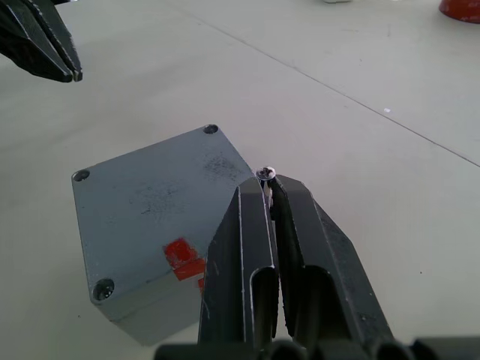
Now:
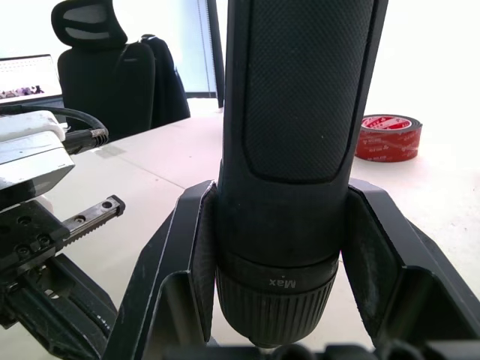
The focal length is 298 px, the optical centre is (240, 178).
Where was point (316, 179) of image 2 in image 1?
out of view
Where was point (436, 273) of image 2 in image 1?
on the gripper
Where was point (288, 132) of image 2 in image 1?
out of view
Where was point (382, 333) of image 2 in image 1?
on the gripper
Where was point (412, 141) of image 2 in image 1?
out of view
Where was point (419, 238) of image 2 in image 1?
on the gripper
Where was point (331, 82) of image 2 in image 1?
out of view
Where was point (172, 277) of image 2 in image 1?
on the gripper
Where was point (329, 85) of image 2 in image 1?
out of view
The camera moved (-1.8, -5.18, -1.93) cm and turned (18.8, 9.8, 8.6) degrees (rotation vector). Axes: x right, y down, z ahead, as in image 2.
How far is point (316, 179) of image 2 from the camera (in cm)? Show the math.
In image 1: out of view, so can't triangulate
Depth by eye ≈ 7.0 cm
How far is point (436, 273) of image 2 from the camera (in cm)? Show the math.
In image 1: it moves with the camera, so can't triangulate
Depth by eye ≈ 5.7 cm
